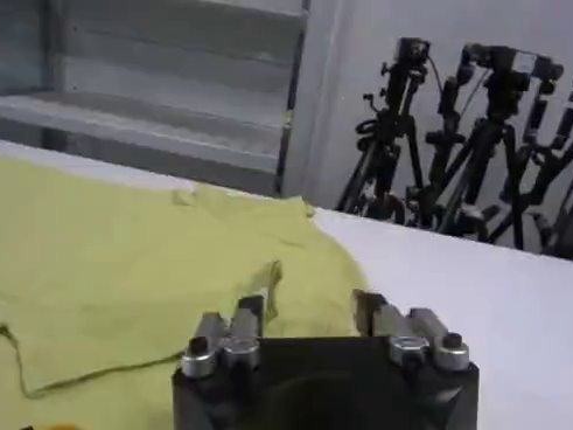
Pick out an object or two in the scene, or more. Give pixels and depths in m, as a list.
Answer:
- shirt (100, 247): 0.343 m

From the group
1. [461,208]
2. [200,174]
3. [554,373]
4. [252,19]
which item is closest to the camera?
[554,373]

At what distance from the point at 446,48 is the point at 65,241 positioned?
1.36 m

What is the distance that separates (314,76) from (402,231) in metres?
0.86

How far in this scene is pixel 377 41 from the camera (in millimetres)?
1329

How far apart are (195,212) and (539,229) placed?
1090 millimetres

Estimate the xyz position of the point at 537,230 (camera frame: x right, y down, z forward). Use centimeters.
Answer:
(82.8, 5.2, 122.9)

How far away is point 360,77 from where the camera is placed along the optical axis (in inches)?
53.30

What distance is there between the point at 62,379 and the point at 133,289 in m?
0.09

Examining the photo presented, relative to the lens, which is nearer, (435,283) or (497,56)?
(435,283)

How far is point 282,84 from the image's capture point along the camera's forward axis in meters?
1.26

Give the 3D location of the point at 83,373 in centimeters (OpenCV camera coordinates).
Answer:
(-11.1, 8.7, 21.4)

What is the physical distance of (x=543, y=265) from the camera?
1.470 feet

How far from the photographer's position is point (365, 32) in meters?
1.33

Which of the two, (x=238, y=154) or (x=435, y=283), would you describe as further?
(x=238, y=154)

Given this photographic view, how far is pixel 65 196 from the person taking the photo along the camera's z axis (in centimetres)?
42.7

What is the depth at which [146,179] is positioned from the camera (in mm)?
513

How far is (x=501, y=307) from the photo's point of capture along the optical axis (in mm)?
345
